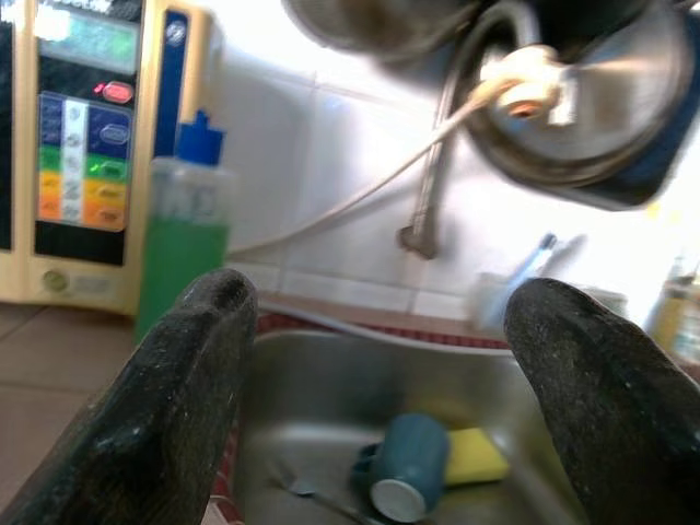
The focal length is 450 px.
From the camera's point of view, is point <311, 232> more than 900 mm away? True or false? false
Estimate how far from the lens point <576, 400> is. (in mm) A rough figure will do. Somewhere near 77 mm.
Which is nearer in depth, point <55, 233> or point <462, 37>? Pretty sure it's point <55, 233>.
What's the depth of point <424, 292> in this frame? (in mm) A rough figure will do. About 627 mm from the camera.
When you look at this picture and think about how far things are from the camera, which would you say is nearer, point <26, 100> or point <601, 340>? Point <601, 340> is nearer the lens.
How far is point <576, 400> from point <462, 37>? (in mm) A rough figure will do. It's about 519 mm.
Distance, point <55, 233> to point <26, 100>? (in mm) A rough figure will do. 103 mm or so.
